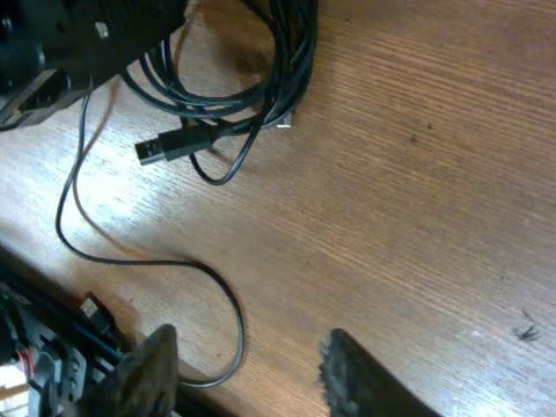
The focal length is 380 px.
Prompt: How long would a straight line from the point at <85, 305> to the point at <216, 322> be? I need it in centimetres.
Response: Approximately 12.7 cm.

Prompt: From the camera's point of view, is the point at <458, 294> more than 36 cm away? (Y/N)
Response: N.

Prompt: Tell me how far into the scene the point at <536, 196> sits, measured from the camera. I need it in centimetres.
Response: Depth: 16.9 cm.

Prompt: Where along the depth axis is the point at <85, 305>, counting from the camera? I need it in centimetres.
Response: It's about 30.2 cm away.

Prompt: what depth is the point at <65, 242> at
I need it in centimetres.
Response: Around 30.0 cm.

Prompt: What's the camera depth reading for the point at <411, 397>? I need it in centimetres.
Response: That's 6.3 cm.

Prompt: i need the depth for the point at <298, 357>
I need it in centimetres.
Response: 23.5 cm, roughly.

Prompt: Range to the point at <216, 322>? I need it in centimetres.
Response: It's about 25.6 cm away.

